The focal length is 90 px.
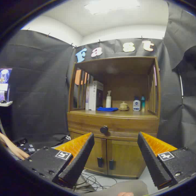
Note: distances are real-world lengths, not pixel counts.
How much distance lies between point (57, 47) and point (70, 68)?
2.007 ft

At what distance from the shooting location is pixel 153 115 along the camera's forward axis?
0.434 m

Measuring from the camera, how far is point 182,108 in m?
0.646

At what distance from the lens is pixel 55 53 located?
1257 mm

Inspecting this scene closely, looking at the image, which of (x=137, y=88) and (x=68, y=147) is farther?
(x=137, y=88)

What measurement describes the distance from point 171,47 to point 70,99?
1.389 m

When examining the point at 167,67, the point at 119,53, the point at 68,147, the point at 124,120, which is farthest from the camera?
the point at 119,53

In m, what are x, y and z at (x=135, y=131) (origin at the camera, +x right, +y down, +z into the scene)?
(0.177, 0.192, 0.375)

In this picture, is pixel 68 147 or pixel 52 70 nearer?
pixel 68 147

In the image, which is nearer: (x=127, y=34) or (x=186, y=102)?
(x=186, y=102)

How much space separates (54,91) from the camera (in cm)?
133.3

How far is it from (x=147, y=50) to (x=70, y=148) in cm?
146.3

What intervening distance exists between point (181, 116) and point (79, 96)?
112.9 cm

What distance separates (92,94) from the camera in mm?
730

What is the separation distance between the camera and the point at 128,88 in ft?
2.567

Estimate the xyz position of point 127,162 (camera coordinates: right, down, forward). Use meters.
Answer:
(0.148, 0.464, 0.374)

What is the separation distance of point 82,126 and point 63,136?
114.6 cm

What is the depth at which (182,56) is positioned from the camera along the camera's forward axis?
1.618 ft

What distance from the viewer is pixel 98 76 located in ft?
2.938

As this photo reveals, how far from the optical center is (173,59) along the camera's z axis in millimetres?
684

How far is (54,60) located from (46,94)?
0.670 metres

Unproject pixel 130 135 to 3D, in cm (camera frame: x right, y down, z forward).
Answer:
(15.2, 21.7, 38.3)

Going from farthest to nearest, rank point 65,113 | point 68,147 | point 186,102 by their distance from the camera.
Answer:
point 65,113 > point 186,102 > point 68,147
